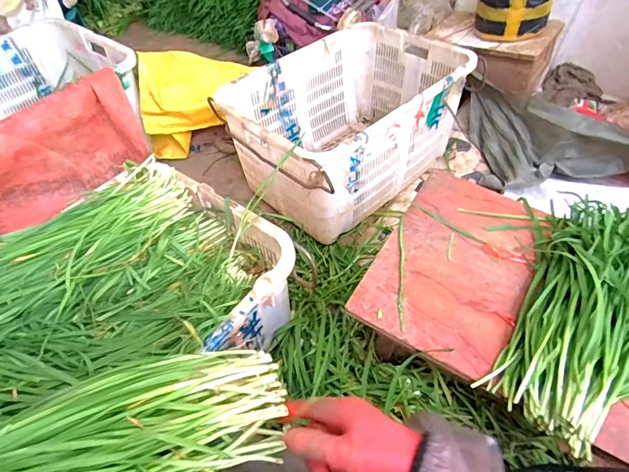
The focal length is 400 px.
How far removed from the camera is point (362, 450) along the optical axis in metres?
0.345

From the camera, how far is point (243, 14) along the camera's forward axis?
192.8 cm

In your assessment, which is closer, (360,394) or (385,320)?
(385,320)

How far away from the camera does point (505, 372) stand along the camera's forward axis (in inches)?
22.30

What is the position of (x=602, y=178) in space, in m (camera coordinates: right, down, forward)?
(1.009, -0.201, 1.415)

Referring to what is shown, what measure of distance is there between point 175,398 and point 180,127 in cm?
123.1

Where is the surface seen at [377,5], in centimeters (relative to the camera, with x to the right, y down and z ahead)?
(27.7, -101.4, 177.9)

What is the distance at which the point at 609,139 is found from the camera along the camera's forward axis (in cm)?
122.4

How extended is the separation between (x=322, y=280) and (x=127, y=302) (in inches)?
20.39

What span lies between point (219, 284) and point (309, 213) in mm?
455

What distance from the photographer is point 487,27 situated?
59.08 inches

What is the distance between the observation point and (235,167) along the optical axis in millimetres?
1489

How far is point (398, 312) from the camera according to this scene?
631mm

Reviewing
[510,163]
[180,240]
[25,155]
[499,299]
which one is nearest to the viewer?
[499,299]

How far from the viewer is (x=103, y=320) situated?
661 mm

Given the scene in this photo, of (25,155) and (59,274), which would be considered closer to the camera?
(59,274)

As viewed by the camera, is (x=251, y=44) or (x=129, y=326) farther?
(x=251, y=44)

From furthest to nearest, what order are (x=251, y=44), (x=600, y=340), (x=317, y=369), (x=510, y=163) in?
(x=251, y=44)
(x=510, y=163)
(x=317, y=369)
(x=600, y=340)

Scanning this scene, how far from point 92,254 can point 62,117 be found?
605 mm

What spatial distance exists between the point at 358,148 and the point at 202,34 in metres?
1.510

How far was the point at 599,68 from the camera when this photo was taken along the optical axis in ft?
5.923

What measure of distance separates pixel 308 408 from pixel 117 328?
407 millimetres

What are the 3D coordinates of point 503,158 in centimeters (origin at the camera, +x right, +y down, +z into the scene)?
(63.8, -26.3, 136.7)
